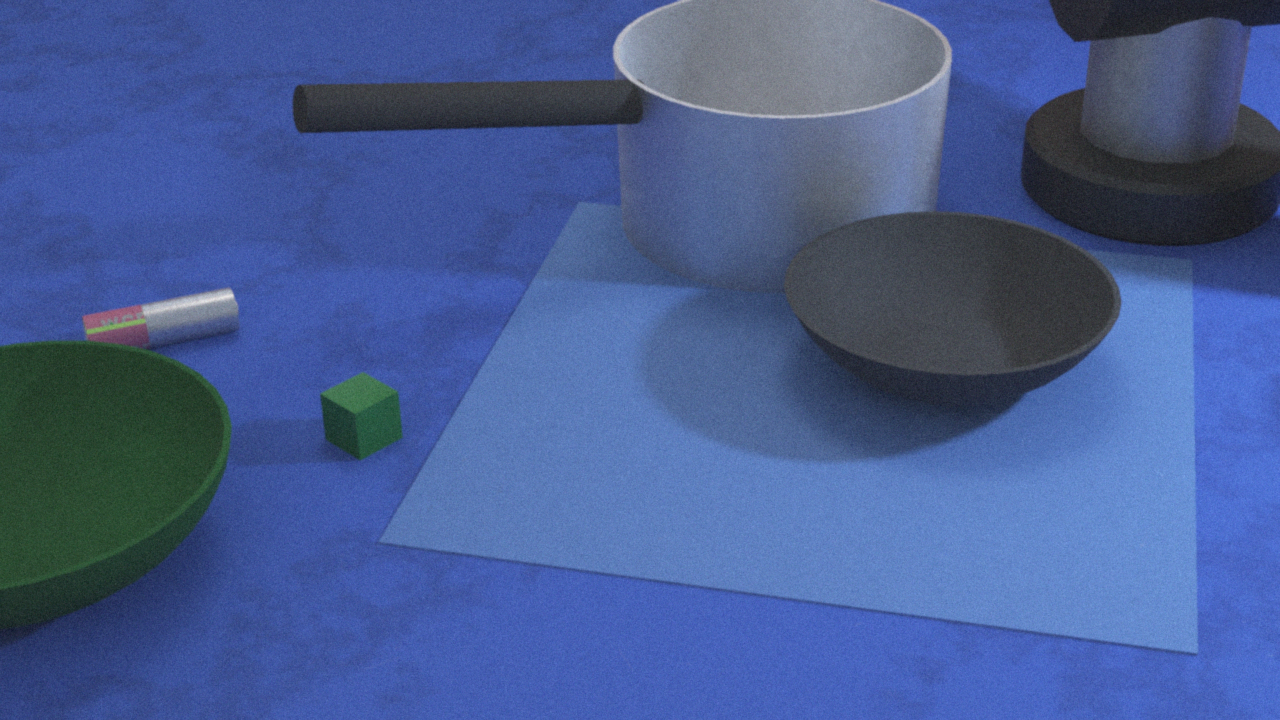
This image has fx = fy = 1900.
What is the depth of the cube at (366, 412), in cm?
85.7
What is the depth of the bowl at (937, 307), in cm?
83.2
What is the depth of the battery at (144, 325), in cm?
86.4
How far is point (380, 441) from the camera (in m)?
0.83
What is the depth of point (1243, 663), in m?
0.70
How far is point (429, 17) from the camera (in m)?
1.26
